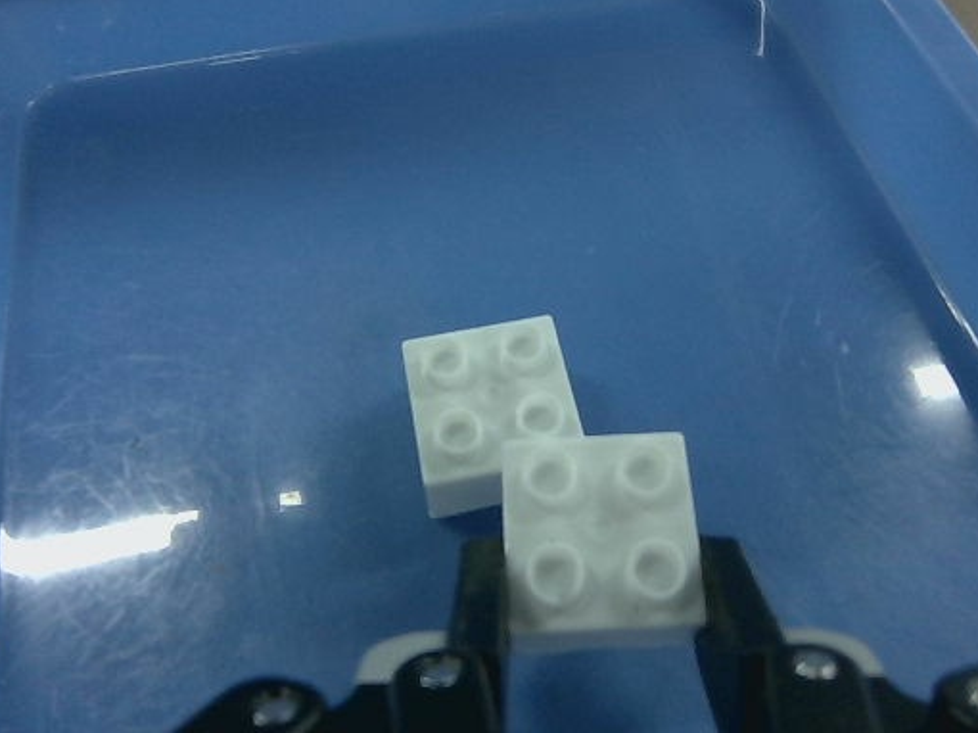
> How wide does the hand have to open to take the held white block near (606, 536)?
3.1 centimetres
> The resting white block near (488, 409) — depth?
17.2 centimetres
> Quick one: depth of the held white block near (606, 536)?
14.1 centimetres
